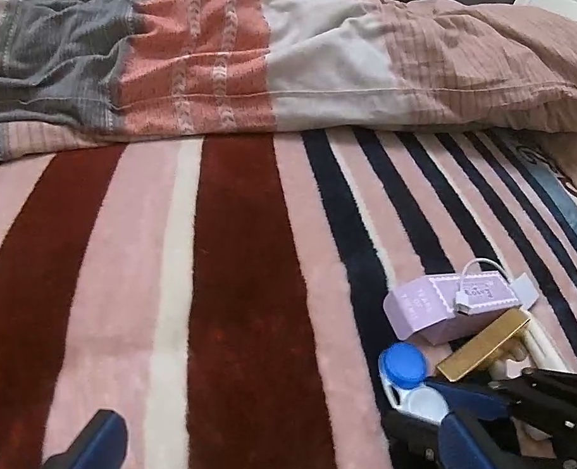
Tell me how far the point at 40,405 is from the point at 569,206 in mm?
652

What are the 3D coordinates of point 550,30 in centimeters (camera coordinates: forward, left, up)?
(44.7, -40.6, 34.6)

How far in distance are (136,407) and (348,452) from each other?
0.113 m

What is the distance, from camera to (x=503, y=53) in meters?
0.446

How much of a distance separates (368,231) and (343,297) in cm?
8.2

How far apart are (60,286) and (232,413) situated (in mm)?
138

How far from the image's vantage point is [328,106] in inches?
16.27

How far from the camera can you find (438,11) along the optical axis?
1.625 feet

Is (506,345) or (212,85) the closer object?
(506,345)

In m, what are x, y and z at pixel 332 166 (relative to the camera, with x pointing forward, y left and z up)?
(0.389, -0.044, 0.069)

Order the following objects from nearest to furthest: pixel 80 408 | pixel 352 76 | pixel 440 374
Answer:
pixel 80 408 → pixel 440 374 → pixel 352 76

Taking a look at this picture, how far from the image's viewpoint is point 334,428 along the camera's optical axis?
18.4cm

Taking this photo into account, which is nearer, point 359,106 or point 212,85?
point 212,85

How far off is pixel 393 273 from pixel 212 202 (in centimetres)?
15.1

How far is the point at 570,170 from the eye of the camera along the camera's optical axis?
21.17 inches

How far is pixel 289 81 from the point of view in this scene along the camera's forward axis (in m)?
0.395

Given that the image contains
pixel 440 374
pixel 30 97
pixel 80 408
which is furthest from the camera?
pixel 30 97

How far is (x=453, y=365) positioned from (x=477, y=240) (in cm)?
17.2

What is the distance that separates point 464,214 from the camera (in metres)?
0.374

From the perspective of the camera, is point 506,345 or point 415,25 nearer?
point 506,345

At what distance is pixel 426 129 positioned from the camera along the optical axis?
0.519 m

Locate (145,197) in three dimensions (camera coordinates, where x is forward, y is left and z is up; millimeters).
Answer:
(298, 114, 32)

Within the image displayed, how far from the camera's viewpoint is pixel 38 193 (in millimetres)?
279
